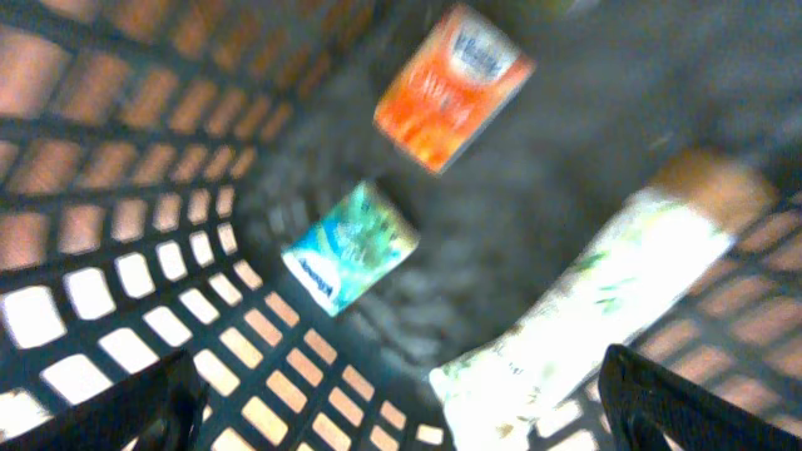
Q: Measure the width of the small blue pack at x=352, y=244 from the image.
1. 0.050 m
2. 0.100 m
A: 1.
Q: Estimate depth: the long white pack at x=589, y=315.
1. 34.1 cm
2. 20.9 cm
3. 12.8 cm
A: 2.
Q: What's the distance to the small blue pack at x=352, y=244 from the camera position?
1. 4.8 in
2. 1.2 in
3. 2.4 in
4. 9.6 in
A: 4.
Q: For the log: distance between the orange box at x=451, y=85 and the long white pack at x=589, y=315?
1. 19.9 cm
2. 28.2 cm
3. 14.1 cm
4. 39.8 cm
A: 3.
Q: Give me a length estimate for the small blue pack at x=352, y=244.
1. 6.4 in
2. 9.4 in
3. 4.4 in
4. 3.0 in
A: 4.
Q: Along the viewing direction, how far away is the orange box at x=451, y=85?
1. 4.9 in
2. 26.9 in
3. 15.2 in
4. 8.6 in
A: 4.
